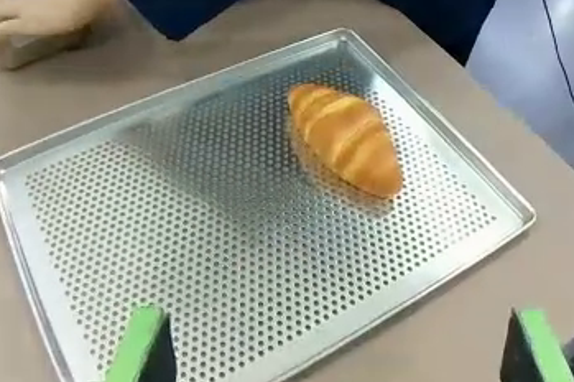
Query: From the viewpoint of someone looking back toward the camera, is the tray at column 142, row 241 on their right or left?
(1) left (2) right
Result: 2
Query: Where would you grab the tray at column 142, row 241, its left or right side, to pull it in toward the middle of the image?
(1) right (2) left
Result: 1
